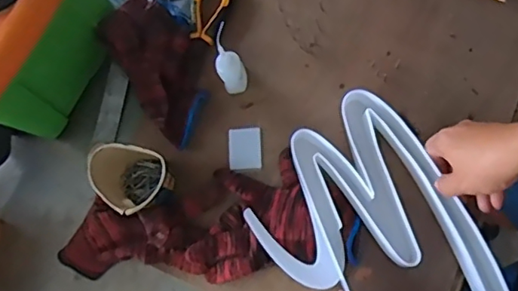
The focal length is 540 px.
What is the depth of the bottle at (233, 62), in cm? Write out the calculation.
Endpoints: (217, 30), (245, 90)
Actual span ≈ 7.9 cm
Span in pixels = √((245 - 217)² + (90 - 30)²) = 66 px
Depth = focal length × actual span / span in pixels = 540 × 7.9 / 66 = 64.6 cm
